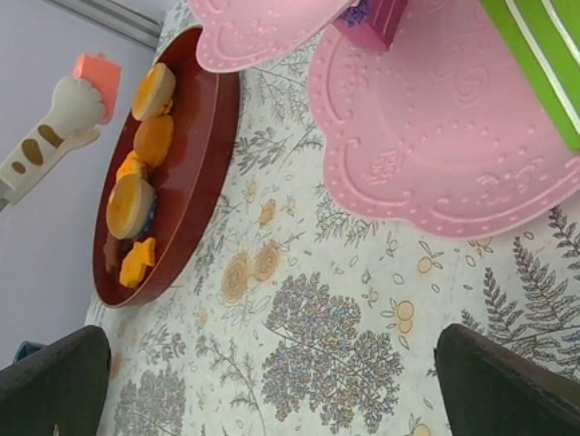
Turned a quarter turn clockwise, would the purple pastry located at (385, 10) sit above the green pastry located at (559, 54) in the picture?
=> yes
Hit the green pastry located at (559, 54) sideways toward the nearest side edge of the frame. Which way is that, left or right?
=> right
If both were the same real size, which would look smaller in the photo: the green pastry located at (559, 54) or the purple pastry located at (385, 10)?
=> the purple pastry
